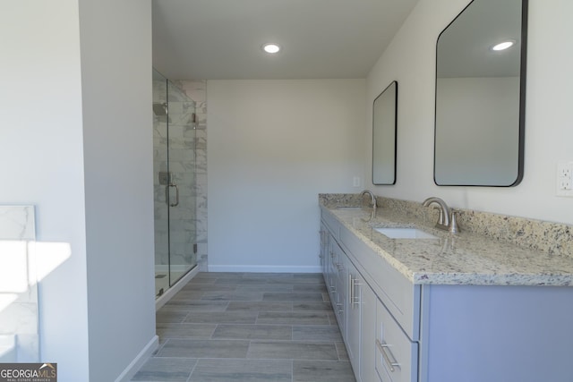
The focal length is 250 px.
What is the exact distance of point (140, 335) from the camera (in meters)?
1.60

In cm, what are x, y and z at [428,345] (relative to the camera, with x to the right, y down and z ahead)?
(40, 44, 72)

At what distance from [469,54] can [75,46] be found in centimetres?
189

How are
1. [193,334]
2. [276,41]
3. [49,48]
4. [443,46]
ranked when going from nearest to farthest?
[49,48], [443,46], [193,334], [276,41]

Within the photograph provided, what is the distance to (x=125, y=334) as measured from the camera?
1.45 m

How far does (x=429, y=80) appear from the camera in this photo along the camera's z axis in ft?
5.56

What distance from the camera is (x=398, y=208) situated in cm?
215

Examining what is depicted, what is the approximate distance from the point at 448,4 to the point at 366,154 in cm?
180

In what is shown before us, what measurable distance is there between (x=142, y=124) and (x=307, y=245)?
2.35 meters

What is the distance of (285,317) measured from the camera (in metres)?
2.20

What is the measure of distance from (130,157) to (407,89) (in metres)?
2.05

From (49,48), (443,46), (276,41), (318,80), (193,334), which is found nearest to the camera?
(49,48)

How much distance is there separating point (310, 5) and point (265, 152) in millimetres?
1698

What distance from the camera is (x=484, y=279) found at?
2.22 ft

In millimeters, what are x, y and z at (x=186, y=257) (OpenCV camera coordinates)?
(-1244, 826, 3164)

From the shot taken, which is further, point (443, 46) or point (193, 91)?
point (193, 91)

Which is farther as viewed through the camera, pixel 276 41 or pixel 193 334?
pixel 276 41

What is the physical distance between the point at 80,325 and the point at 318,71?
301cm

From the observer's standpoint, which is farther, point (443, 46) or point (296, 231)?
point (296, 231)

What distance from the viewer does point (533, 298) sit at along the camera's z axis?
0.70 metres

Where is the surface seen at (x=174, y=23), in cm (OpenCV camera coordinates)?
(-92, -137, 207)

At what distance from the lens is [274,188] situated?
3.27 m

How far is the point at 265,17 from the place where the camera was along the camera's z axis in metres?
2.00
